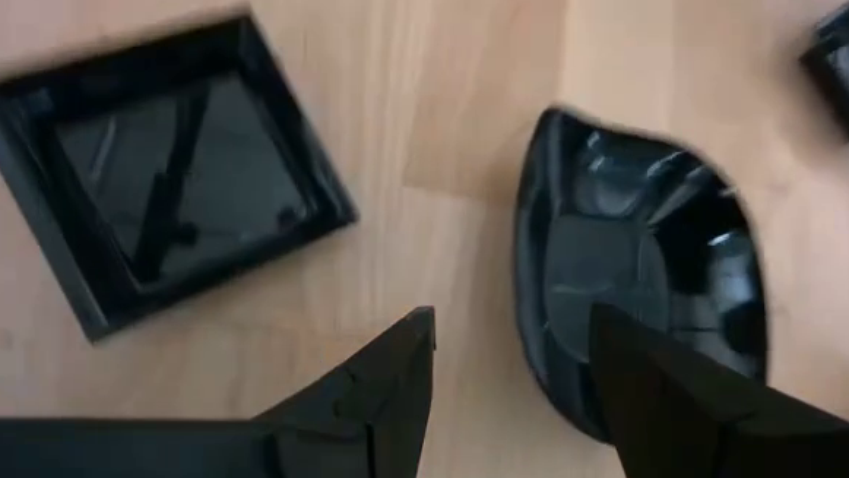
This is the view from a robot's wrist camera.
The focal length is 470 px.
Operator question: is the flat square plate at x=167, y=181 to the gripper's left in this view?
Yes.
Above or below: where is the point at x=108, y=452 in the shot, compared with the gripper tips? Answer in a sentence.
The point at x=108, y=452 appears below the gripper tips in the shot.
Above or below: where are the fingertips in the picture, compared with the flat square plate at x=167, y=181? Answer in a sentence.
In the picture, the fingertips are below the flat square plate at x=167, y=181.
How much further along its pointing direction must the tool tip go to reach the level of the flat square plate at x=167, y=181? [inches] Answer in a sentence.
The fingertips would come level with the flat square plate at x=167, y=181 after a forward move of 0.6 inches.
